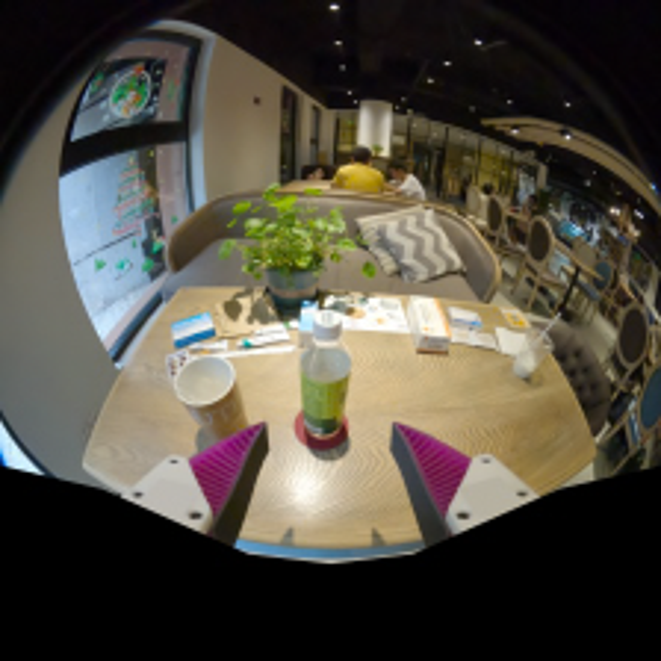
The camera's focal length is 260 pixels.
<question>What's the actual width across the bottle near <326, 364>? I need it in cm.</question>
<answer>5.5 centimetres</answer>
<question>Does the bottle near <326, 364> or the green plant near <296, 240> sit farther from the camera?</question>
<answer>the green plant</answer>
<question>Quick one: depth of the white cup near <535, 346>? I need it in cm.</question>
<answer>43.9 centimetres</answer>
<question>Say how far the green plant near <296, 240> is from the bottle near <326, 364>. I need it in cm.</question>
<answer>33.9 centimetres</answer>
